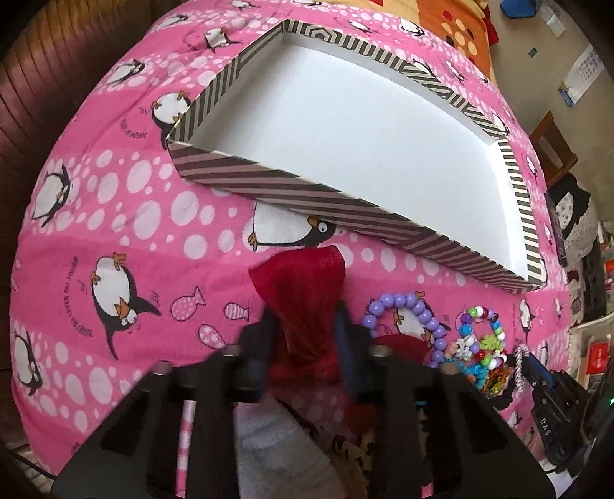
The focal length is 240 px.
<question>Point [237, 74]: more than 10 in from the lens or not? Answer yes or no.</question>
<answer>no</answer>
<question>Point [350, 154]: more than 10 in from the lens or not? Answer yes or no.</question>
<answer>no</answer>
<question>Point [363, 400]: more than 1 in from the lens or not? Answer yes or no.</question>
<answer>yes</answer>
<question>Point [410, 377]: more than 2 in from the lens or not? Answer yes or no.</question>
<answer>yes</answer>
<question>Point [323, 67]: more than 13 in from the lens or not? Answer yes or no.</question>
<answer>no</answer>
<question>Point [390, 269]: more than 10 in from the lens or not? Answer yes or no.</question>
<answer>no</answer>
